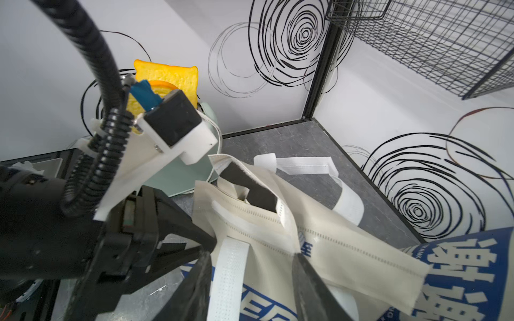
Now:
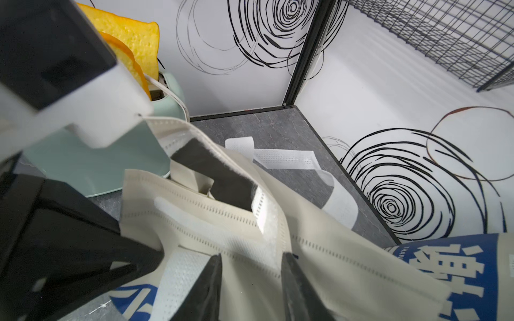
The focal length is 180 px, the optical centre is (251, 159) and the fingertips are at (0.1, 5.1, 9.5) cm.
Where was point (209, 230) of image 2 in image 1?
[247, 226]
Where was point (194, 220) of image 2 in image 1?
[236, 218]
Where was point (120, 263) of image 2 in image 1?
[190, 245]
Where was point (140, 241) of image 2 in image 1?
[204, 230]
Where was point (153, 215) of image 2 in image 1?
[210, 212]
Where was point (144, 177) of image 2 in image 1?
[205, 186]
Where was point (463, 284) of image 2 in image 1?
[476, 273]
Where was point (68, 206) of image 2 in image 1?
[167, 203]
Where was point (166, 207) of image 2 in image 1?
[218, 208]
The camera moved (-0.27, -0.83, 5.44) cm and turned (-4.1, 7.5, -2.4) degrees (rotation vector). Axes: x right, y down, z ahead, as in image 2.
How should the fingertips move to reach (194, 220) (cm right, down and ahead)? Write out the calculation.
Match in image 1: (236, 218)
Lens distortion: small
Corrected for the turn = (236, 218) rotated by (4.1, -7.5, 2.4) degrees = (210, 204)
Shift in x = 210 − 194 = 16 px
Pixels from centre = 210 − 251 = -41 px
Depth = (focal length × move right − pixels from centre × move ahead) ÷ shift = (180 × (-0.27) − (-41) × 5.44) ÷ 16 = (-48.6 − (-223.04)) ÷ 16 = 174.44 ÷ 16 = 10.9 cm
Right of the camera ≈ -3.5 cm
Down from the camera ≈ 3.4 cm
Offset = (right, down, depth) − fingertips = (-3.5, 3.4, 10.9) − (0.1, 5.1, 9.5) = (-3.6, -1.7, 1.4) cm
Is that point where the fingertips would close? no
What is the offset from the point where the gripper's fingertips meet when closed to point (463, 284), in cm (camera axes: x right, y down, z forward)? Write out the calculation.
Match in image 1: (476, 273)
Lens distortion: small
Corrected for the turn = (476, 273) rotated by (4.1, -7.5, 2.4) degrees = (413, 250)
Shift in x = 413 − 463 = -50 px
Pixels from centre = 413 − 251 = 162 px
Depth = (focal length × move right − pixels from centre × move ahead) ÷ shift = (180 × (-0.27) − 162 × 5.44) ÷ (-50) = (-48.6 − 881.28) ÷ (-50) = -929.88 ÷ (-50) = 18.6 cm
Right of the camera ≈ 22.0 cm
Down from the camera ≈ 12.0 cm
Offset = (right, down, depth) − fingertips = (22.0, 12.0, 18.6) − (0.1, 5.1, 9.5) = (21.9, 6.9, 9.1) cm
Is that point where the fingertips would close? no
